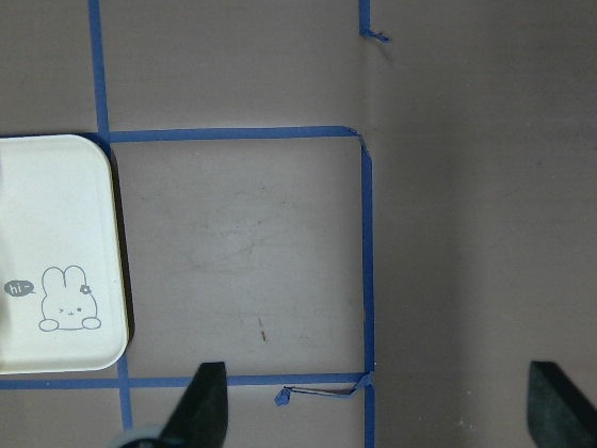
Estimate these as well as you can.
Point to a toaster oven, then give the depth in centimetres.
I can't answer that: there isn't a toaster oven in the photo.
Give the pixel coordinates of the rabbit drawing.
(65, 299)
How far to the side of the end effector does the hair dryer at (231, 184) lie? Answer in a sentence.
This photo doesn't show any hair dryer.
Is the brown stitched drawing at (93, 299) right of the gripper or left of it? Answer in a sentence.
I can't tell, because I don't see any brown stitched drawing.
